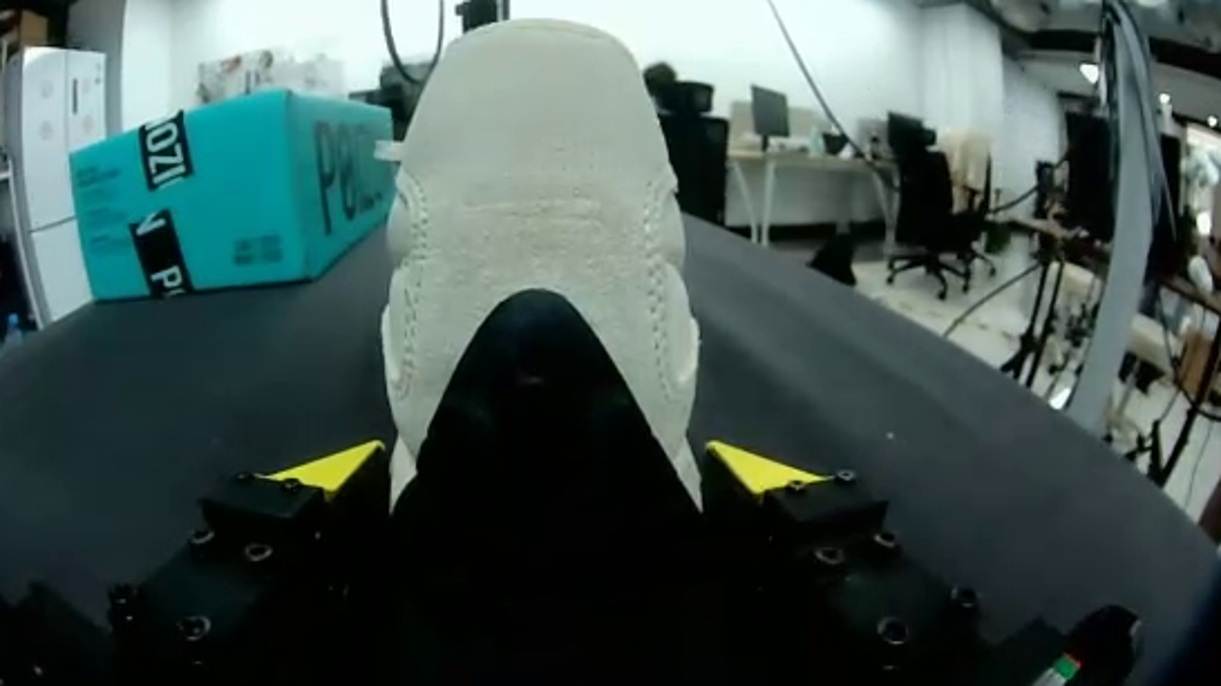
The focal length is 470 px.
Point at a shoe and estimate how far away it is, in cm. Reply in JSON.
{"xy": [533, 179], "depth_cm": 8.9}
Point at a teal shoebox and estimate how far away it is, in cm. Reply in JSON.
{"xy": [244, 191], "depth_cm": 31.6}
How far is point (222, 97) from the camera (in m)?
2.742
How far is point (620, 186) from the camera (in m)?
0.091
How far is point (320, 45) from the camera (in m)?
2.761
